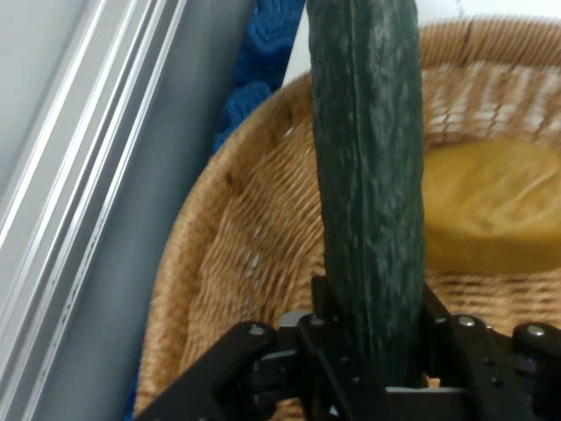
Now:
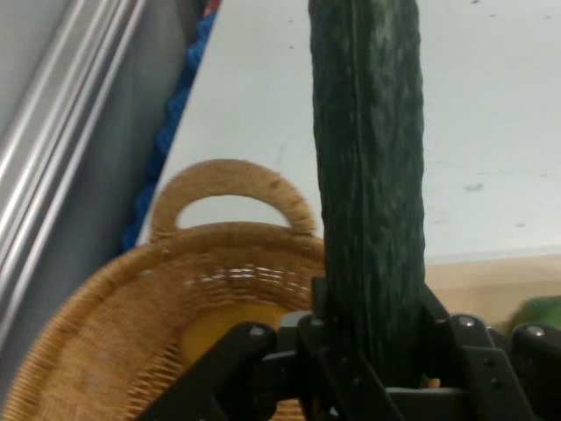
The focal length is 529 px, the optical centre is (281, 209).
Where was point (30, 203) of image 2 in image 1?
[119, 89]
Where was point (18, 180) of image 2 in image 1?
[107, 58]
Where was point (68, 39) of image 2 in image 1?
out of view
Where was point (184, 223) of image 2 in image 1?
hidden
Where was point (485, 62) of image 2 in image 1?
out of view
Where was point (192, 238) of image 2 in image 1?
hidden
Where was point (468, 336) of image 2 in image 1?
on the gripper
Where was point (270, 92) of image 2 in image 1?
out of view
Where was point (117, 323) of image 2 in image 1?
[285, 179]
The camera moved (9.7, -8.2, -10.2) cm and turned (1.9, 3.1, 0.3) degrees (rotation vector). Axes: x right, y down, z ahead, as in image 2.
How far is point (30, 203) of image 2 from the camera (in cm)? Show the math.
Match in image 1: (119, 89)
Lens distortion: small
Without the rotation = (119, 89) rotated by (-1.9, -3.1, -0.3) degrees = (88, 106)
Disparity in y = 106 − 203 = -97 px
Pixels from centre = 106 − 209 = -103 px
Depth = (focal length × move down − pixels from centre × move ahead) ÷ disparity = (529 × (-8.2) − (-103) × (-10.2)) ÷ (-97) = (-4337.8 − 1050.6) ÷ (-97) = -5388.4 ÷ (-97) = 55.6 cm
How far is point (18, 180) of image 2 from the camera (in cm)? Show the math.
Match in image 1: (107, 58)
Lens distortion: small
Without the rotation = (107, 58) rotated by (-1.9, -3.1, -0.3) degrees = (76, 75)
Disparity in y = 75 − 180 = -105 px
Pixels from centre = 75 − 209 = -134 px
Depth = (focal length × move down − pixels from centre × move ahead) ÷ disparity = (529 × (-8.2) − (-134) × (-10.2)) ÷ (-105) = (-4337.8 − 1366.8) ÷ (-105) = -5704.6 ÷ (-105) = 54.3 cm
